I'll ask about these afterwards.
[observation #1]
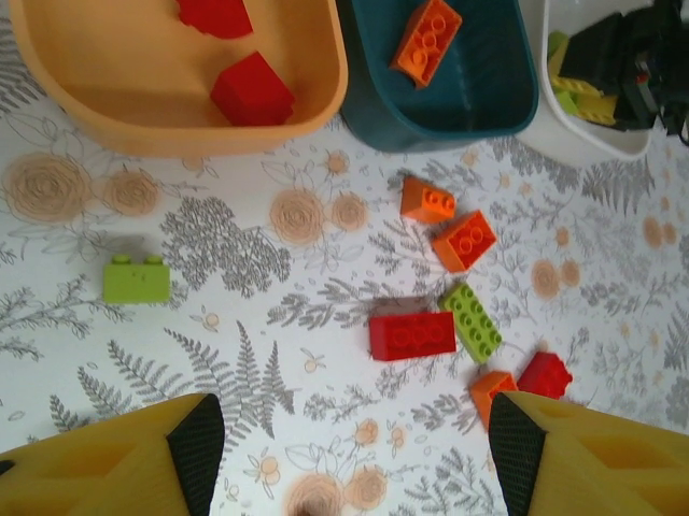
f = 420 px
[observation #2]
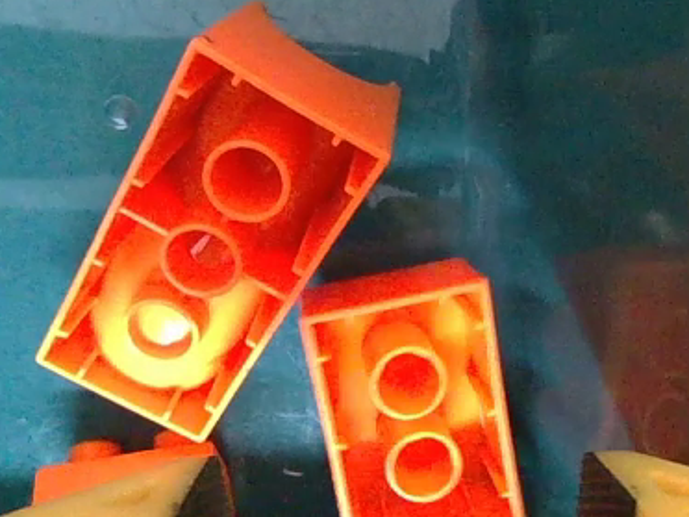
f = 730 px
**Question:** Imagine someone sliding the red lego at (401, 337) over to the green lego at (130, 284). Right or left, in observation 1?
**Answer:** left

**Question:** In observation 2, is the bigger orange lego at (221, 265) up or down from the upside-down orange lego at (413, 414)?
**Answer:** up

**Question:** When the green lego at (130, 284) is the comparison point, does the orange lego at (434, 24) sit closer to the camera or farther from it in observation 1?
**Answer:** farther

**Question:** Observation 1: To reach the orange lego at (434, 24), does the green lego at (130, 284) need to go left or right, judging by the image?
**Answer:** right

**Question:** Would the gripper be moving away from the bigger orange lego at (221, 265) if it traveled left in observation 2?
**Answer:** No.

